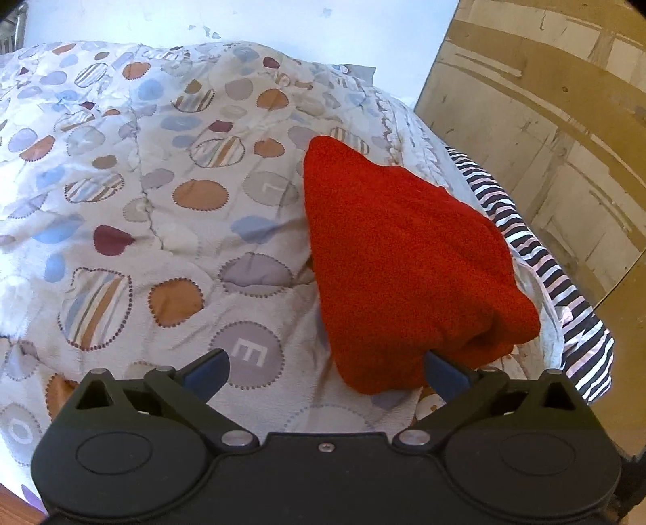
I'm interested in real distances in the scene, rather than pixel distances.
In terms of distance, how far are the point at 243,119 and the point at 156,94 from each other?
195mm

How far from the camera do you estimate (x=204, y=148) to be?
384 mm

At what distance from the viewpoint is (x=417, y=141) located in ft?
2.04

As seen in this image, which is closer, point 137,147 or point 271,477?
point 271,477

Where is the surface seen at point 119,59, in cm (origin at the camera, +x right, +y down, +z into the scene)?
(-44.3, -46.7, 39.7)

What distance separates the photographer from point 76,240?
228 mm

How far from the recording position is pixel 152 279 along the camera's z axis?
234 millimetres

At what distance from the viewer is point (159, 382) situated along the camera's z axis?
8.1 centimetres

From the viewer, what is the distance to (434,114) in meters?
1.29

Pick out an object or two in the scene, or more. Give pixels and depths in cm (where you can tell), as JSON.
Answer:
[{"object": "dotted quilt", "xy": [162, 202], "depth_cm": 29.7}, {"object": "red knitted garment", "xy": [404, 267]}]

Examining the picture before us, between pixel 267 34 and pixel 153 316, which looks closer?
pixel 153 316

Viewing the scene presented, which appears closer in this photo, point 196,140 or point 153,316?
point 153,316

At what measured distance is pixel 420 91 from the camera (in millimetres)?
1385

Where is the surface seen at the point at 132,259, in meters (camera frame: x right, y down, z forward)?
(-0.181, -0.019, 0.240)

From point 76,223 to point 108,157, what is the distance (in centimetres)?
14.6

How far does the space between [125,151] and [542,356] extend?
0.63 meters

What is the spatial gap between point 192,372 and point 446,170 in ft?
2.12

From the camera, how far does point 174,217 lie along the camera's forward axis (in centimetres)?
28.7
